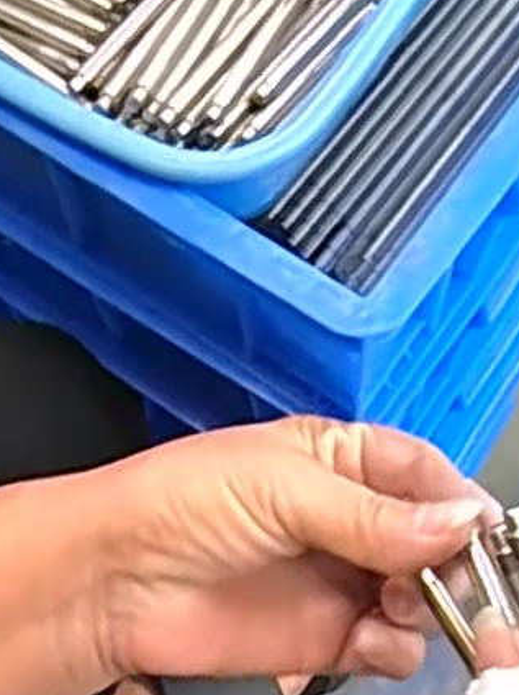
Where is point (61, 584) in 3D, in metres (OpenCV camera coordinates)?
(-0.055, 0.066, 0.323)

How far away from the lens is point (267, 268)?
360mm

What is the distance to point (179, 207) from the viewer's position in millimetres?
375

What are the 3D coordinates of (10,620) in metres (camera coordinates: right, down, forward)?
(-0.069, 0.075, 0.323)

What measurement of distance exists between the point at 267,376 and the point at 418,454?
0.121 metres

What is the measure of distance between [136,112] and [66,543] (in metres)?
0.153

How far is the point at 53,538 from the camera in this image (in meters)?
0.325

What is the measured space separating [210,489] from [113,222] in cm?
18.0

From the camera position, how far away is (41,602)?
0.323m

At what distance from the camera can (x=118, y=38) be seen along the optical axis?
397 mm

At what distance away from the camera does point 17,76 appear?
0.384 meters

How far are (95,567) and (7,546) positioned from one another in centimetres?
2.6

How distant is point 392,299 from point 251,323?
0.100m

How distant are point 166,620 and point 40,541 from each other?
0.043 metres

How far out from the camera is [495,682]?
0.949 ft

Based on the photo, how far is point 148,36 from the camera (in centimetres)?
40.1

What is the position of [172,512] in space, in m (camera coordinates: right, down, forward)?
(-0.024, 0.046, 0.318)

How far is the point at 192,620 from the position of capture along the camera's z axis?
1.081 ft
